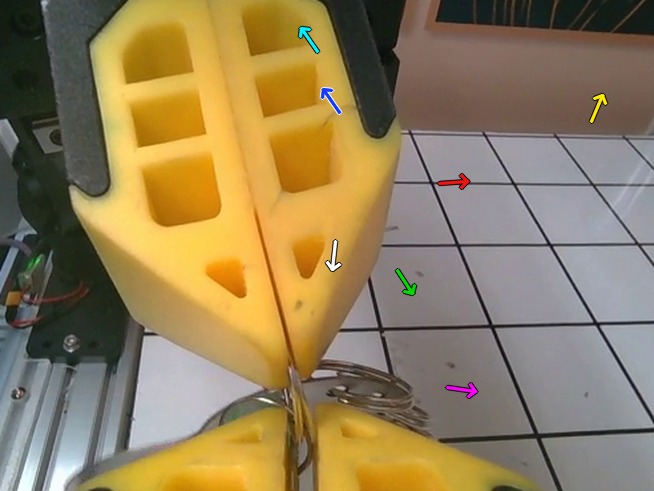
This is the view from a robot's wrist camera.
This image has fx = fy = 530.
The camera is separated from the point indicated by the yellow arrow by 77.1 centimetres.
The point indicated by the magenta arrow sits 42.3 centimetres from the camera.
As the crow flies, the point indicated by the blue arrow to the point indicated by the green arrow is 41.7 centimetres.
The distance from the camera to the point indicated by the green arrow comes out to 48.8 centimetres.
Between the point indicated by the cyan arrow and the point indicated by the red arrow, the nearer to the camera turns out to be the point indicated by the cyan arrow.
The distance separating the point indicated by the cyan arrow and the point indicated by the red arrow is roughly 55.8 centimetres.
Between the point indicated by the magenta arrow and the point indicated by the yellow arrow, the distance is 55.3 centimetres.
